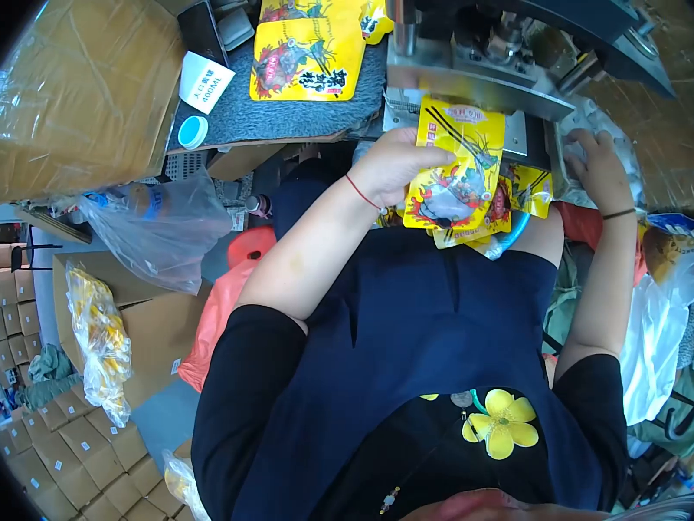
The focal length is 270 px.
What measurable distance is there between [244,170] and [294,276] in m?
0.83

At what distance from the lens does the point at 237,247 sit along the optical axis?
0.94 m

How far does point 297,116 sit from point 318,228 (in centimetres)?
20.0

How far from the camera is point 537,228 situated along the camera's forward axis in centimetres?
46.9

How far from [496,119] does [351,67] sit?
225 mm

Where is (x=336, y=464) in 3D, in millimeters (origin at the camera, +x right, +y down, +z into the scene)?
(-11, 152, 158)

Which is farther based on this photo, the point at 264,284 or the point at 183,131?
the point at 183,131

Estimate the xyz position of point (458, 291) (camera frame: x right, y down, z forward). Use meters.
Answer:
(0.154, 0.044, 0.350)

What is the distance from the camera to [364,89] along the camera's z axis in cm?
33.5

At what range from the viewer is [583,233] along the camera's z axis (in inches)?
24.63

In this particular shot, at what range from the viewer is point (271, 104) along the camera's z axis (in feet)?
1.20

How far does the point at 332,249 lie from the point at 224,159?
29.01 inches

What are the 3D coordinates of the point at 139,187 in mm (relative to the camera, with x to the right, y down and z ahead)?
(-540, -186, 521)

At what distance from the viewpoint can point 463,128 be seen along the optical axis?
0.28 meters

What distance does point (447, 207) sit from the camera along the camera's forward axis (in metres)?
0.32

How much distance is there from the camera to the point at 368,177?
276 millimetres

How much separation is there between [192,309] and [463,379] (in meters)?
1.18

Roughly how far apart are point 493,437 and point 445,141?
1.070 feet

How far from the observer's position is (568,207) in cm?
67.6
